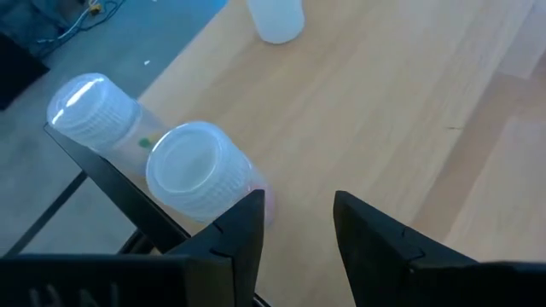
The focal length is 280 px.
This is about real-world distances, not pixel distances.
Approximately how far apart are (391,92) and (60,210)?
68.38 inches

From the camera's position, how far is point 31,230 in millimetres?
1389

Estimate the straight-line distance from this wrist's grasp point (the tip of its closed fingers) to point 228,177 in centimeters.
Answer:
3.1

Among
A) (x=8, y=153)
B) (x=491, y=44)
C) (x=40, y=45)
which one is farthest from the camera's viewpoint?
(x=40, y=45)

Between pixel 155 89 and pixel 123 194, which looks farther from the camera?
pixel 155 89

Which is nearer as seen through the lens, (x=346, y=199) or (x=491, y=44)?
(x=346, y=199)

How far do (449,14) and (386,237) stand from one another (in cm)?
16.6

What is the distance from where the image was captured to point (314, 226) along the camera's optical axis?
13.4cm

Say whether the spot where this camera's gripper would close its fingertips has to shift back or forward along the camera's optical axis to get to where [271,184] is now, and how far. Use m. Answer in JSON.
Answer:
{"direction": "forward", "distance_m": 0.039}

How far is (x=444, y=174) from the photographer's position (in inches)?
10.56

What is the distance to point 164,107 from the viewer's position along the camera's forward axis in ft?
0.629

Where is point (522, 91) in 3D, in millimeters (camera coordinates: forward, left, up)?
(283, -256, 67)

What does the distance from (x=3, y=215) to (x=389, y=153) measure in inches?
82.52

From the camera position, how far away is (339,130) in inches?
6.00

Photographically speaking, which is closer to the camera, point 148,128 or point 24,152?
point 148,128

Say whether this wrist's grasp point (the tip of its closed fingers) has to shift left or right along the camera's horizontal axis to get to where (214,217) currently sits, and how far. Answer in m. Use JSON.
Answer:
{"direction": "left", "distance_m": 0.034}

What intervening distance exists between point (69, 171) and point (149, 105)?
1.706 metres

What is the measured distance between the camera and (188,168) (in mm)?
98

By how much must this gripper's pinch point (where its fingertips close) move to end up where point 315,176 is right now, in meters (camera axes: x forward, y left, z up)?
(0.035, -0.011, 0.009)

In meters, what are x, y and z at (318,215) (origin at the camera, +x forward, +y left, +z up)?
(0.136, -0.021, -0.029)

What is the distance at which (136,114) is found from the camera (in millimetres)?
136

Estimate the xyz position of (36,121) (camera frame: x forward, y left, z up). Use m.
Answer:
(1.819, 1.593, 0.230)

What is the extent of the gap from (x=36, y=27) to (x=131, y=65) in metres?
1.034

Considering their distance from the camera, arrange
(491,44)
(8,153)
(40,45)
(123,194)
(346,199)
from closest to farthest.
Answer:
1. (346,199)
2. (123,194)
3. (491,44)
4. (8,153)
5. (40,45)

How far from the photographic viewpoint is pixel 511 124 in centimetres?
27.3

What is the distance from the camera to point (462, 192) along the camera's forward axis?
258 mm

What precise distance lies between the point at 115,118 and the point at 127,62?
203.1 centimetres
